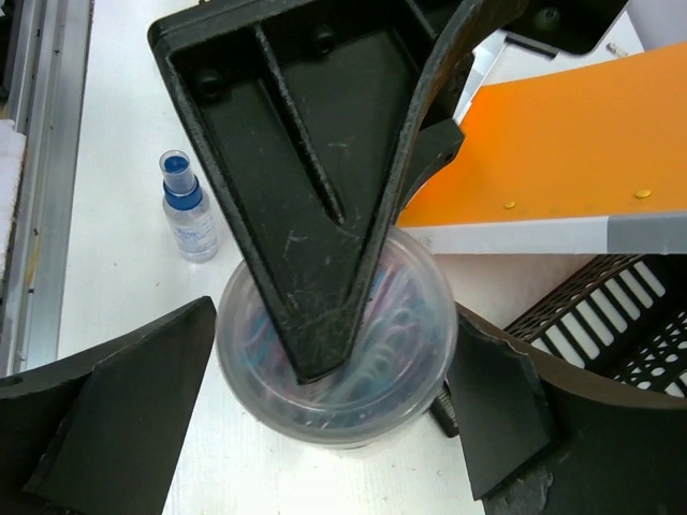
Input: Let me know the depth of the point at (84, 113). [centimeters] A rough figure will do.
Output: About 38 cm
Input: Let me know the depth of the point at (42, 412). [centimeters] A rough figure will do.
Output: About 7 cm
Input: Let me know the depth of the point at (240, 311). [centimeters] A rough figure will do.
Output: About 11 cm
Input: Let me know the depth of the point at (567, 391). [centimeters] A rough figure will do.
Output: About 7 cm
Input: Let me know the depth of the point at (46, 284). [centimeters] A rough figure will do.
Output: About 33 cm
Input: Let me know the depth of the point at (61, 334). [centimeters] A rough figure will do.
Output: About 32 cm
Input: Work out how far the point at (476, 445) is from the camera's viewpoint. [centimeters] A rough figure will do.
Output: About 11 cm
